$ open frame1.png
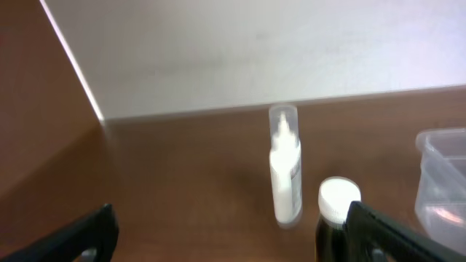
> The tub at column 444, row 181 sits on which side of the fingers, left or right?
right
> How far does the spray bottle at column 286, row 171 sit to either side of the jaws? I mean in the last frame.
right: 57 mm
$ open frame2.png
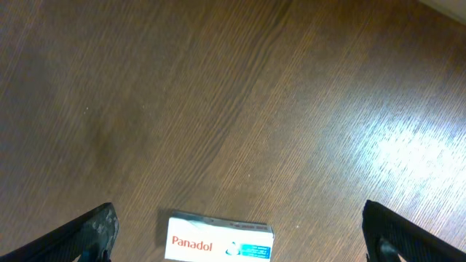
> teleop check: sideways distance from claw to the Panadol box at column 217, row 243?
left: 15 mm
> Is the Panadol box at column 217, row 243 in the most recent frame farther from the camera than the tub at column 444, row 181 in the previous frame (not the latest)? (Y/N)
Y
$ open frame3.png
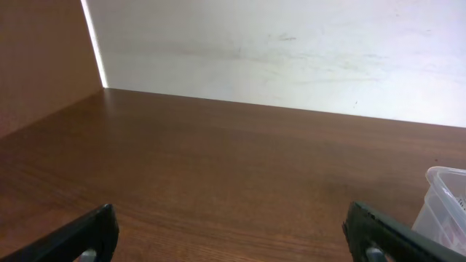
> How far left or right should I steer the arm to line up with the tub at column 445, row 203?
right: 198 mm
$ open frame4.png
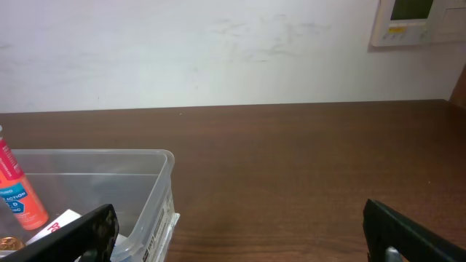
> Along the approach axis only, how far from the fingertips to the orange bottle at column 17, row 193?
about 146 mm
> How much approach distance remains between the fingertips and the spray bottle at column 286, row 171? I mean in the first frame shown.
about 135 mm
